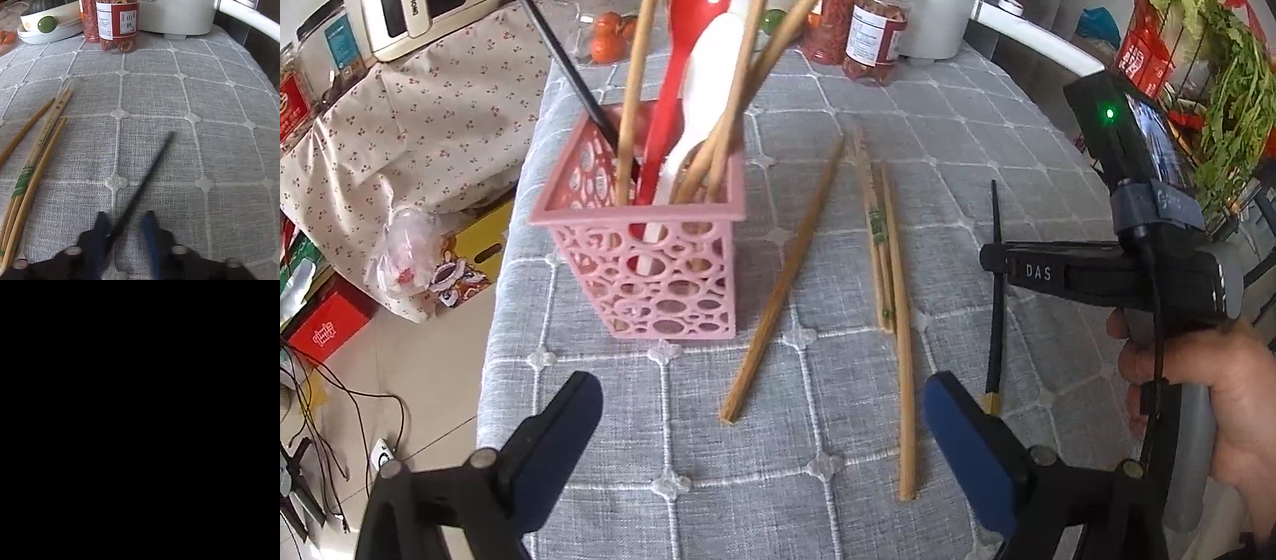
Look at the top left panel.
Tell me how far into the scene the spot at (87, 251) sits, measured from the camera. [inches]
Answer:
Roughly 2.8 in from the viewpoint.
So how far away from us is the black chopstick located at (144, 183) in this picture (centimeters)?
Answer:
The depth is 13.3 cm.
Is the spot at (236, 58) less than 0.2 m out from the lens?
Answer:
no
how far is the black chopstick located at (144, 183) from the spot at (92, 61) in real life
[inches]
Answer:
Close to 7.3 in.
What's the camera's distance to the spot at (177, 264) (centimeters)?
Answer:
Maybe 6.6 cm.
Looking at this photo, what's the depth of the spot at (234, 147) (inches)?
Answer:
6.2 in or so.
